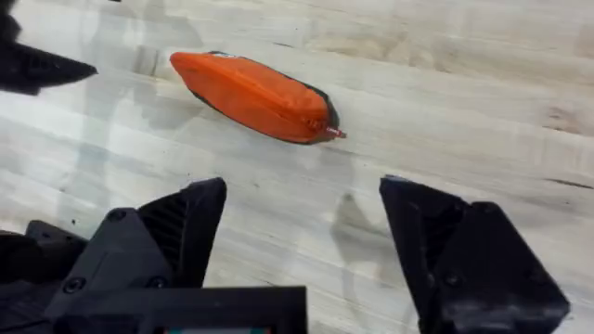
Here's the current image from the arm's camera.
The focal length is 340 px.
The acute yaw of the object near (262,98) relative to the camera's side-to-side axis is 23°.
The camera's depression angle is 73°.
